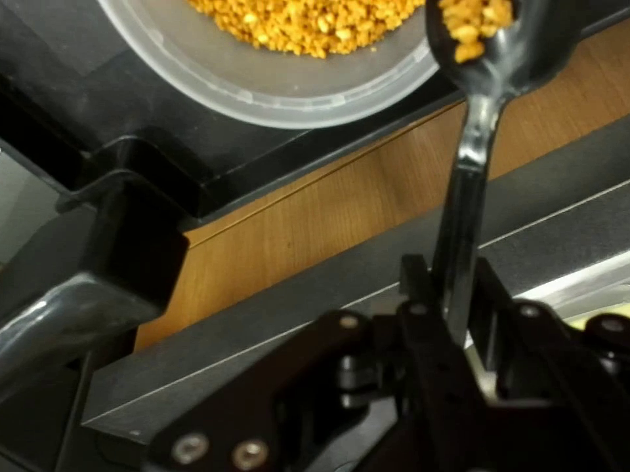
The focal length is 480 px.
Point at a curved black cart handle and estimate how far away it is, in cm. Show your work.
Pixel: (84, 282)
Endpoints: (17, 252), (76, 357)
Size in the image = √((76 - 17)² + (357 - 252)²) = 120 px
Physical size ≈ 4.8 cm
Depth = focal length · physical size / size in the image = 480 · 4.8 / 120 = 19.2 cm
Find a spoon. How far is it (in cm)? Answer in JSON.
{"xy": [531, 46], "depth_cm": 12.6}
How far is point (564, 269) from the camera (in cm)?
26.9
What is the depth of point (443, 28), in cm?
13.2
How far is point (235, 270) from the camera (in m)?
0.387
